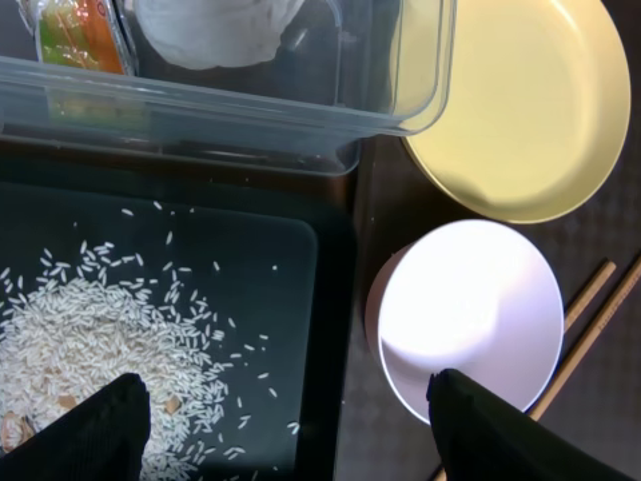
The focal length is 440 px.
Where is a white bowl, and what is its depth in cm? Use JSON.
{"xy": [470, 311], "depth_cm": 28.8}
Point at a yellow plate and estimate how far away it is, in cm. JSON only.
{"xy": [517, 151], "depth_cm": 30.3}
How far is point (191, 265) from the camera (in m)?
0.252
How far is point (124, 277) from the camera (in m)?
0.243
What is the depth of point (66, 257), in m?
0.236
